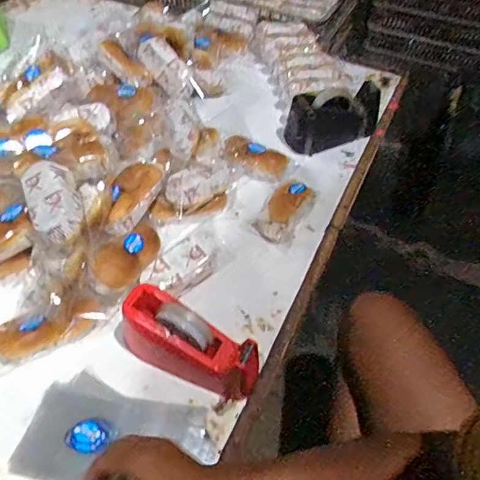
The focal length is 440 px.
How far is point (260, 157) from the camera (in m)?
0.873
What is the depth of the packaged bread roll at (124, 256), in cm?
68.6
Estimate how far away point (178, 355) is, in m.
0.591
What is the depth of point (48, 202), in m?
0.594
